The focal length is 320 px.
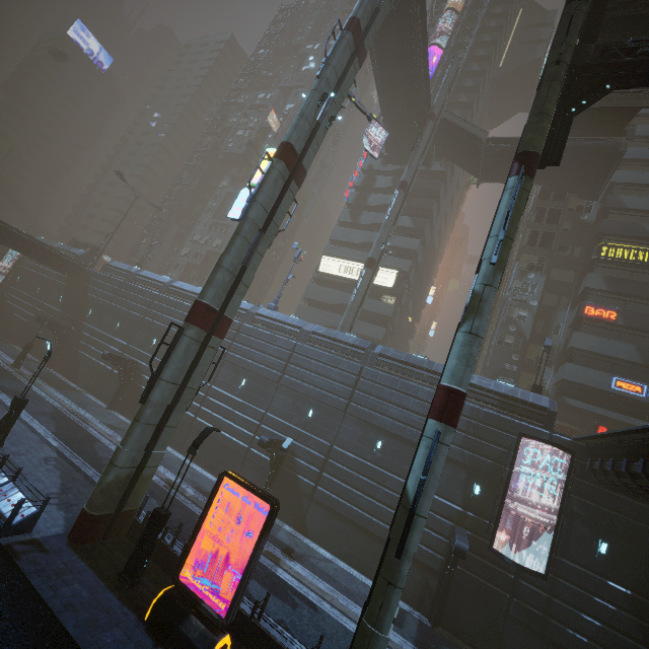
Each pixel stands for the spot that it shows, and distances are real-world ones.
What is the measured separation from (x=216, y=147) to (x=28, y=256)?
133ft

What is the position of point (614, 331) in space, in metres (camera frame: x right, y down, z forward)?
(25.01, 0.57, 28.03)

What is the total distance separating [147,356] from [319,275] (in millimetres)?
22063

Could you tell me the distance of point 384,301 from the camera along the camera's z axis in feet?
130

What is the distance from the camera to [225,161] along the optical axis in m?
61.6

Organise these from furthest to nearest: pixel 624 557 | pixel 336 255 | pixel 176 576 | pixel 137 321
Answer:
1. pixel 336 255
2. pixel 137 321
3. pixel 624 557
4. pixel 176 576

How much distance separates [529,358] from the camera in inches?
1251

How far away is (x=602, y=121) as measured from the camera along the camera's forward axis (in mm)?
26094

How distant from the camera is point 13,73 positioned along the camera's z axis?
78875mm

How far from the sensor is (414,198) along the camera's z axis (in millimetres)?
41875

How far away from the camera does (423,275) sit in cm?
4603

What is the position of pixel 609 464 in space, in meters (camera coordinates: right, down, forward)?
(13.09, 6.44, 14.88)

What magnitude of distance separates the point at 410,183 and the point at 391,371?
67.6 feet

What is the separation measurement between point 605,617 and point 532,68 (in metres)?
66.4

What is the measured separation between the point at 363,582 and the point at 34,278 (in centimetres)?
5305

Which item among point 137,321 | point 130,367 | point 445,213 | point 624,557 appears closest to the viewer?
point 624,557

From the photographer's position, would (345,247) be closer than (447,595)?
No

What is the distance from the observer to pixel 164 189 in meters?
76.8

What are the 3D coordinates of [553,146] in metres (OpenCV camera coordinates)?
(8.89, -6.92, 12.62)

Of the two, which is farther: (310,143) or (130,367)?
(130,367)

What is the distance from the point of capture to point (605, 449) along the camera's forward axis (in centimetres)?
1546

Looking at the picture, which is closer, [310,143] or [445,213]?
[310,143]

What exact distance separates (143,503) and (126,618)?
5475 mm
